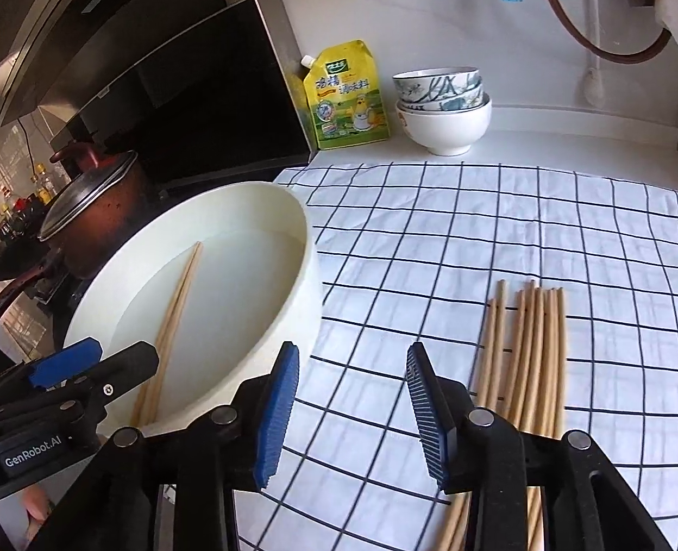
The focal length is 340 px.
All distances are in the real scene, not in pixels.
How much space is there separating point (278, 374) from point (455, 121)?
385mm

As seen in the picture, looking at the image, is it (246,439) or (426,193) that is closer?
(246,439)

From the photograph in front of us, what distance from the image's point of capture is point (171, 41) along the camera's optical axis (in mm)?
420

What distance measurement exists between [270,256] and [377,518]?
0.844ft

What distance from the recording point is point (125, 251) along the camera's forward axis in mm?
353

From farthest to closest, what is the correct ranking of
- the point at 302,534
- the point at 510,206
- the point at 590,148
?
1. the point at 590,148
2. the point at 510,206
3. the point at 302,534

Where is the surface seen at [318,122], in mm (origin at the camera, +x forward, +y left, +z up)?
(533, 38, 263)

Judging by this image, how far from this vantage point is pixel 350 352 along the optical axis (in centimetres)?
26.3

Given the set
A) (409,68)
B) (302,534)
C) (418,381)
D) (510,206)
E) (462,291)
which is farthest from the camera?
(409,68)

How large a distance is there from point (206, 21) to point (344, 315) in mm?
497

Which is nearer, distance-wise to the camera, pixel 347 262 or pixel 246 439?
pixel 246 439

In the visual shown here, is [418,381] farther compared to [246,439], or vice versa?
[418,381]

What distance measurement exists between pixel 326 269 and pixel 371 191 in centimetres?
13.1

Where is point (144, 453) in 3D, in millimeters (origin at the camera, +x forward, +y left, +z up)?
(62, 47, -42)

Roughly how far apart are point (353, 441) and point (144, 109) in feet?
2.314

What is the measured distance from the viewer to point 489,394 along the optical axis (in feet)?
0.661

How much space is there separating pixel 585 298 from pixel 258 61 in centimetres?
52.1

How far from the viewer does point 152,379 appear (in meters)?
0.265

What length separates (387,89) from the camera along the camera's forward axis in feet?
1.577

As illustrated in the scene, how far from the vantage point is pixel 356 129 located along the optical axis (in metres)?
0.516

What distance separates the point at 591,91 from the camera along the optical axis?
341 mm

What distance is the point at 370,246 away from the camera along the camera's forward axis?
345 mm

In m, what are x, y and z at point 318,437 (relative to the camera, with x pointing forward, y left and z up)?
(0.219, 0.016, -0.116)
